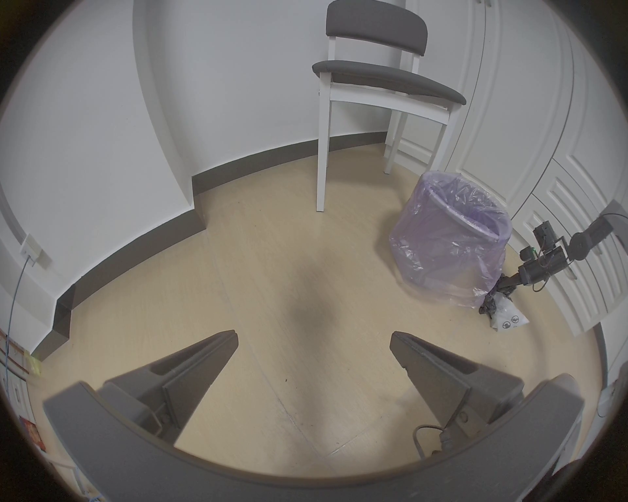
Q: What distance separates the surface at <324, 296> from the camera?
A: 0.395 m.
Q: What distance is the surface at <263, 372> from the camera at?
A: 0.289 m.
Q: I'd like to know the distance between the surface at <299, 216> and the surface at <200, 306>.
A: 0.403 m.
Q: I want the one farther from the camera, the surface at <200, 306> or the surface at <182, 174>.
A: The surface at <182, 174>.
